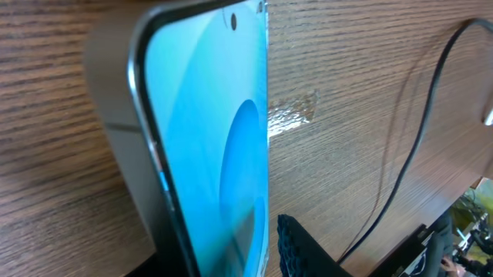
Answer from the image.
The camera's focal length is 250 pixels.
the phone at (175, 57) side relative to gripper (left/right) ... left
